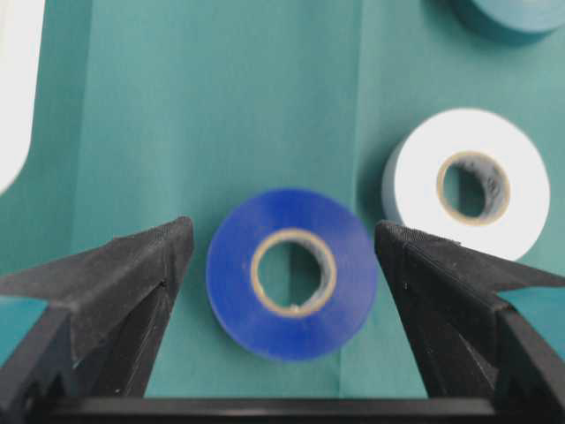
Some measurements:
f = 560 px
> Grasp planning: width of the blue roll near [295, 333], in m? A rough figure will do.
0.07 meters
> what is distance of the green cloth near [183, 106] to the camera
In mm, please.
254 millimeters
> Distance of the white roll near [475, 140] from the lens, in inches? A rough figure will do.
10 inches
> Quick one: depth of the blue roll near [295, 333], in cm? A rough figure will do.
22 centimeters
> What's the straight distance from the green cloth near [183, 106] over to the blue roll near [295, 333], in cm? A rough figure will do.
11 centimeters
